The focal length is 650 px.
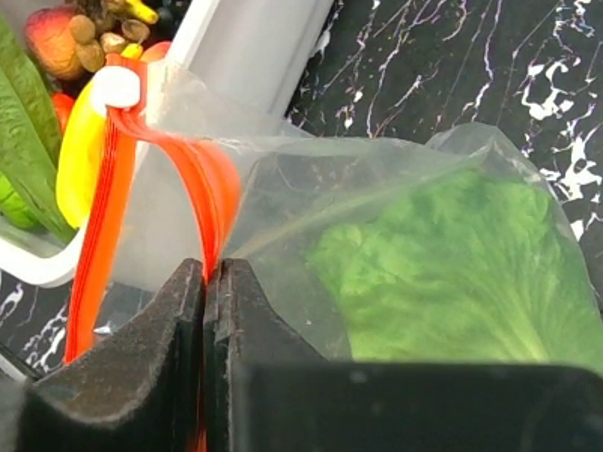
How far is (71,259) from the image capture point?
0.364 m

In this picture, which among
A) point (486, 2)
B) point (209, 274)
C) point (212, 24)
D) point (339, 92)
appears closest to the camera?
point (209, 274)

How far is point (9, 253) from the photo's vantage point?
0.396 m

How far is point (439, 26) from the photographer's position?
47.1cm

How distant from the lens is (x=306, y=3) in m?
0.482

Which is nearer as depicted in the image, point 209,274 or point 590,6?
point 209,274

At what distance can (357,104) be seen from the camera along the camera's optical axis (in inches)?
19.08

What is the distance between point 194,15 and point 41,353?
13.72 inches

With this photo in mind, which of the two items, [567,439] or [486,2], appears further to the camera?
[486,2]

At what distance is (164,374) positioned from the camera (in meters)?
0.084

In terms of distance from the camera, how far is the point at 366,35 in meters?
0.503

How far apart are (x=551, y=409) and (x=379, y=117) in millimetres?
446

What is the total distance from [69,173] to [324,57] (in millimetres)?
219

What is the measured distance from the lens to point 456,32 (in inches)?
18.19

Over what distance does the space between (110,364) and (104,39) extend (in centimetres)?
50.8

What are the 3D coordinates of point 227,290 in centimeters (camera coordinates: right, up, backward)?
(-1.4, -1.2, -12.0)

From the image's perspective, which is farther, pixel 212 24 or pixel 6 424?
pixel 212 24

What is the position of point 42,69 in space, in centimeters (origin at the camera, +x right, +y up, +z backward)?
(-23.0, 13.9, -55.3)

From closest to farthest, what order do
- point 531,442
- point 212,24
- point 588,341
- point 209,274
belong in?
point 531,442 < point 209,274 < point 588,341 < point 212,24

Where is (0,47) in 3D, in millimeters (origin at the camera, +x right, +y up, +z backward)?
(-240, 142, -493)

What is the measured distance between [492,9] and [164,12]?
26.7cm

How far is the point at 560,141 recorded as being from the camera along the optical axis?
0.398 meters

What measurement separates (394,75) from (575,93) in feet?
0.409
